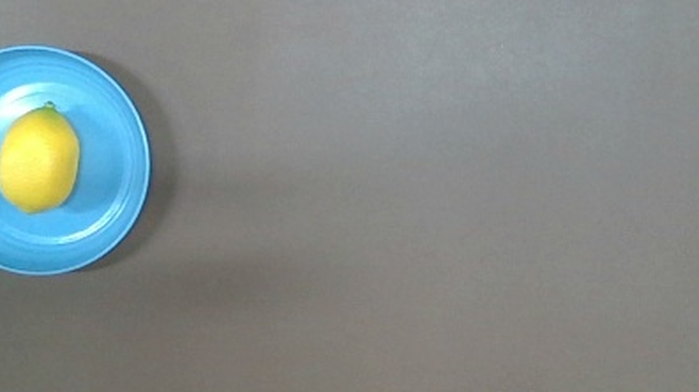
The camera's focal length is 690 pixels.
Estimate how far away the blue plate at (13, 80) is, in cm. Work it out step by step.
Real size ≈ 20.2 cm
Opposite edges: (36, 46), (36, 274)
Apparent size = 274 - 46 = 228 px
Depth = focal length * real size / apparent size = 690 * 20.2 / 228 = 61.1 cm
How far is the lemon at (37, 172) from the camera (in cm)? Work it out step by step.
Real size ≈ 8.7 cm
Opposite edges: (37, 108), (37, 212)
Apparent size = 212 - 108 = 104 px
Depth = focal length * real size / apparent size = 690 * 8.7 / 104 = 57.7 cm
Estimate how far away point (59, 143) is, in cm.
56.4
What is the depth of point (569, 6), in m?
0.60
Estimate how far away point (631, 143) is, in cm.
61.0
